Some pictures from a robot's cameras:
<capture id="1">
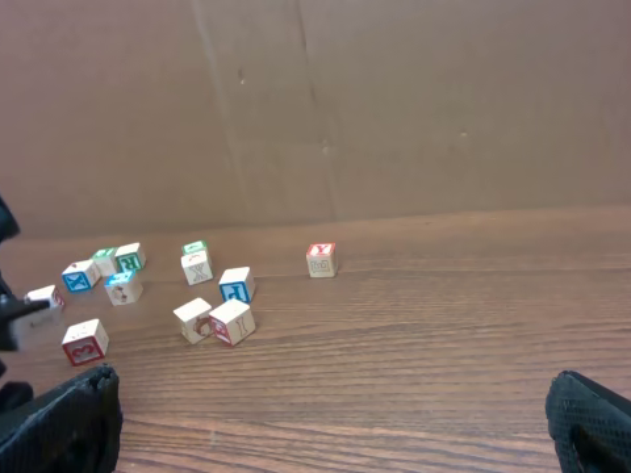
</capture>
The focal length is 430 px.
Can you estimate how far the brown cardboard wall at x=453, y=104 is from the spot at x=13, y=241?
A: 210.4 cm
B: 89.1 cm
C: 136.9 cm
B: 89.1 cm
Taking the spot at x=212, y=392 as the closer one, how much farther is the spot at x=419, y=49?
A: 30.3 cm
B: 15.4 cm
B: 15.4 cm
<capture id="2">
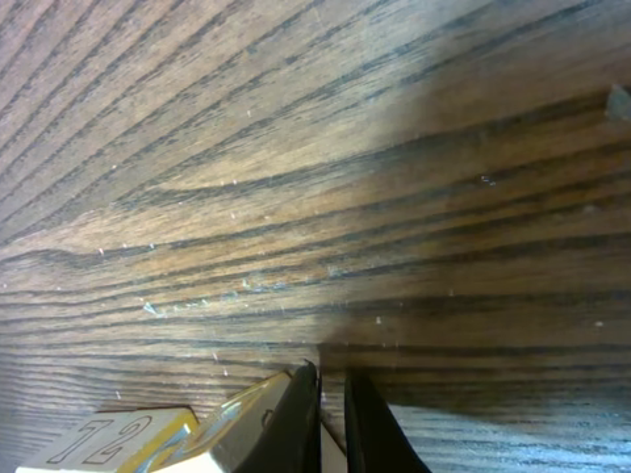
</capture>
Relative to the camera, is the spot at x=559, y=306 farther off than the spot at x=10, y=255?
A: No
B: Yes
A: No
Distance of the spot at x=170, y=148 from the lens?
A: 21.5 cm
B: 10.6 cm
B: 10.6 cm
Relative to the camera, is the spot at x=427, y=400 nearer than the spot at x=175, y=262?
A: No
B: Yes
B: Yes
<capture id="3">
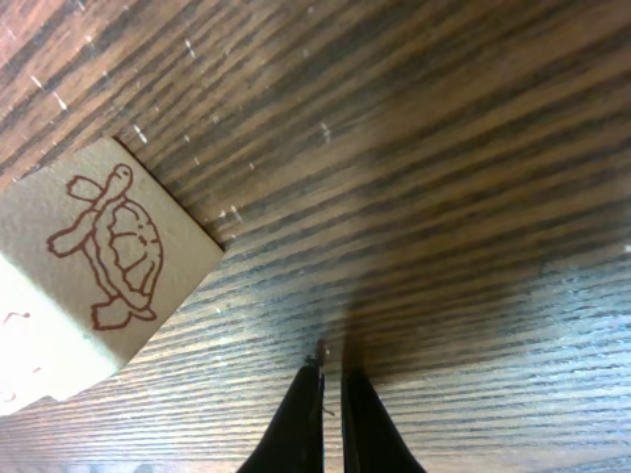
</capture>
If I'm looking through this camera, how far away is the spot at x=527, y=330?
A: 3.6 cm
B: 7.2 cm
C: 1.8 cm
B: 7.2 cm
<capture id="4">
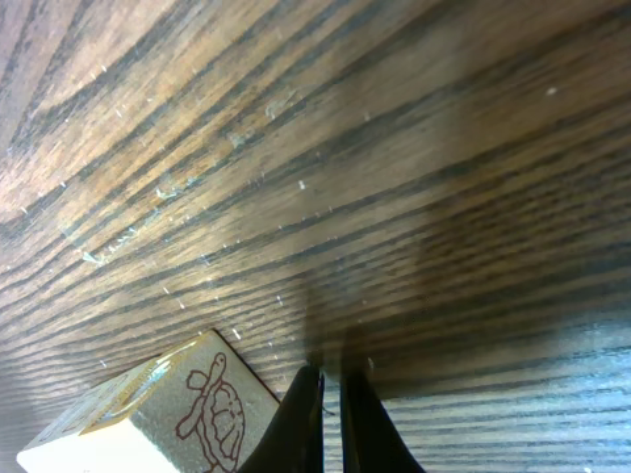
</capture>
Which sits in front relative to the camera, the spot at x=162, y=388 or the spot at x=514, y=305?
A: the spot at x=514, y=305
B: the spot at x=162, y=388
A: the spot at x=514, y=305
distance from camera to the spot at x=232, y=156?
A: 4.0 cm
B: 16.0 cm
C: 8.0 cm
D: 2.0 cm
C: 8.0 cm
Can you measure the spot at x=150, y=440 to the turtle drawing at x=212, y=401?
1.6 cm
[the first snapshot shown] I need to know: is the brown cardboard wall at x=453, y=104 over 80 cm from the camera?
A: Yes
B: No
B: No
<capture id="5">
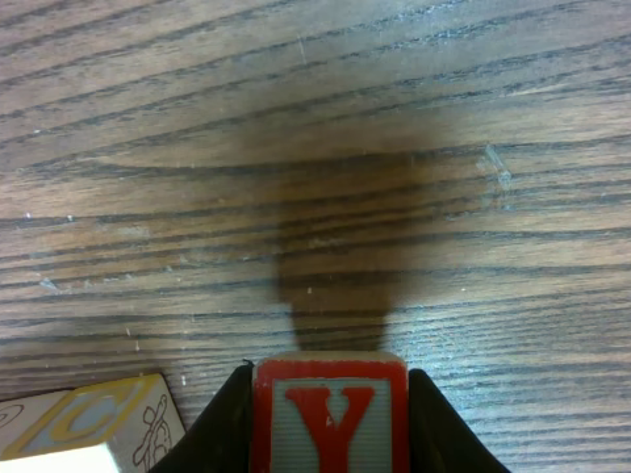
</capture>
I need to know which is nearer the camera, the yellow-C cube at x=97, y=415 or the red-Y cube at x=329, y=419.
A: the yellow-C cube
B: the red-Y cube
B: the red-Y cube
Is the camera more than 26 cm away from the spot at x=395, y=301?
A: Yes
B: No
B: No
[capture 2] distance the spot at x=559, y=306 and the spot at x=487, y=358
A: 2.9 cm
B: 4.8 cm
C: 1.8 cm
C: 1.8 cm
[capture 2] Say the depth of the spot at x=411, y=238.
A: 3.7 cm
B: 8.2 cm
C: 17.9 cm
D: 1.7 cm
B: 8.2 cm
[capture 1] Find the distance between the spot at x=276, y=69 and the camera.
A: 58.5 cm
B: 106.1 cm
A: 58.5 cm
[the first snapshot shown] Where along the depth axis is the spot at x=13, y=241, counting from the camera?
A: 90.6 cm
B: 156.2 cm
A: 90.6 cm
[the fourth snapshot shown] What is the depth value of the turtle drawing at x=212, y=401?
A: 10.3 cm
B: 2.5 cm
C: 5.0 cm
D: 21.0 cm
A: 10.3 cm
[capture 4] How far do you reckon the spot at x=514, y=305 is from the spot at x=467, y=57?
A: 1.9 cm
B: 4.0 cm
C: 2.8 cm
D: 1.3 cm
B: 4.0 cm
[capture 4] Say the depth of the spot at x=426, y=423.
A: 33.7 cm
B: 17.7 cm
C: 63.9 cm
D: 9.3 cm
D: 9.3 cm
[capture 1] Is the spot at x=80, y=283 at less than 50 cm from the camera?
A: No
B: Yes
A: No
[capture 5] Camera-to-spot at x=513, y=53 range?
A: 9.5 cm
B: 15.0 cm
A: 9.5 cm
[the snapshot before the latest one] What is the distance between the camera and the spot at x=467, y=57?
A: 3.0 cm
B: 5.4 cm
B: 5.4 cm
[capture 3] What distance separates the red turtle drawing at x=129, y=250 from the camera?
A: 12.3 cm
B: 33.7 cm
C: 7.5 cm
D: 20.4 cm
C: 7.5 cm
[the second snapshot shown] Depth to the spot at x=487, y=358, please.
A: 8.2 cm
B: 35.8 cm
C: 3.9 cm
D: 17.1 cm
A: 8.2 cm
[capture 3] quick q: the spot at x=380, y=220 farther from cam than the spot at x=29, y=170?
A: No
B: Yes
A: No
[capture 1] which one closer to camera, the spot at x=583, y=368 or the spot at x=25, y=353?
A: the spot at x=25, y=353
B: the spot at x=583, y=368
B: the spot at x=583, y=368
